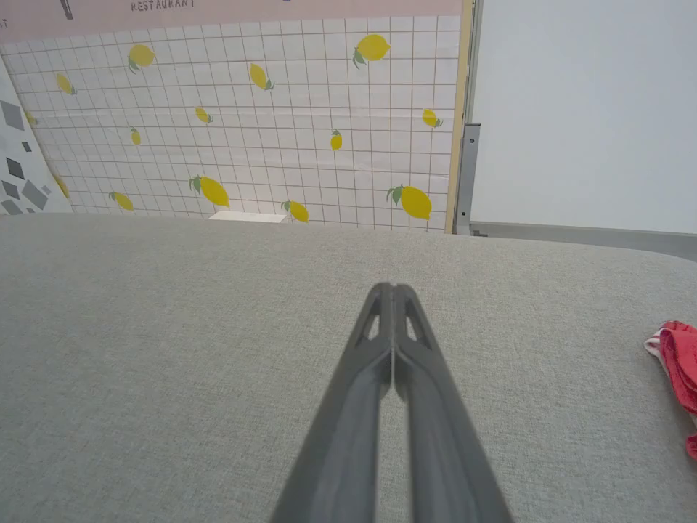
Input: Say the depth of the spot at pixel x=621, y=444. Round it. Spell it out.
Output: Nineteen centimetres
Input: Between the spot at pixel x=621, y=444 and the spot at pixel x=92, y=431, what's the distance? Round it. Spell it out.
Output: Thirty-two centimetres
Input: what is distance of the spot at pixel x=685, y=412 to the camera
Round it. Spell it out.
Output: Twenty-one centimetres
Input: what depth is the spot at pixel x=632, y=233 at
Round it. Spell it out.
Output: One hundred centimetres
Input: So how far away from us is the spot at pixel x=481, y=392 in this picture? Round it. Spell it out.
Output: Twenty-three centimetres
